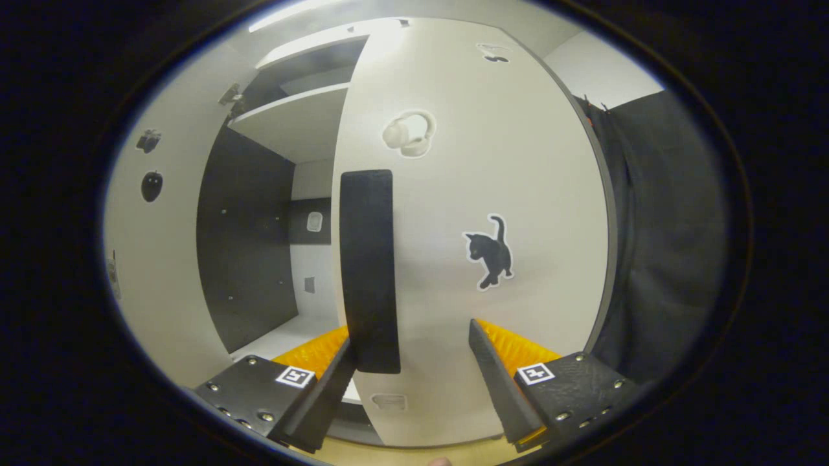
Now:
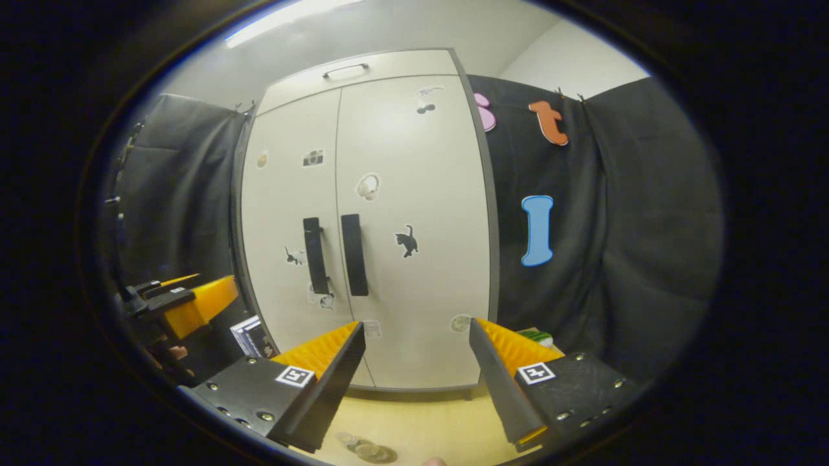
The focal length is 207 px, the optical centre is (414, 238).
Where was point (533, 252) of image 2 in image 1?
hidden
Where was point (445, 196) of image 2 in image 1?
[554, 169]
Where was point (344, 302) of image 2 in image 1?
hidden
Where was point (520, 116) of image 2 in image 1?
hidden
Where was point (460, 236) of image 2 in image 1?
[577, 245]
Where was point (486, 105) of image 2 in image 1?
hidden
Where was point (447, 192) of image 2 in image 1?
[557, 164]
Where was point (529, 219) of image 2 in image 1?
hidden
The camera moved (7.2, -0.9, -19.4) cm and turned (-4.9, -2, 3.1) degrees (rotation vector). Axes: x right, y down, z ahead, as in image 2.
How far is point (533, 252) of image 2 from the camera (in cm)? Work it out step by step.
Match in image 1: hidden, so can't triangulate
Estimated depth ≈ 69.7 cm
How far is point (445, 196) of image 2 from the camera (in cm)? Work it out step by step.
Match in image 1: (554, 169)
Lens distortion: too large to triangulate
Estimated depth ≈ 32.2 cm
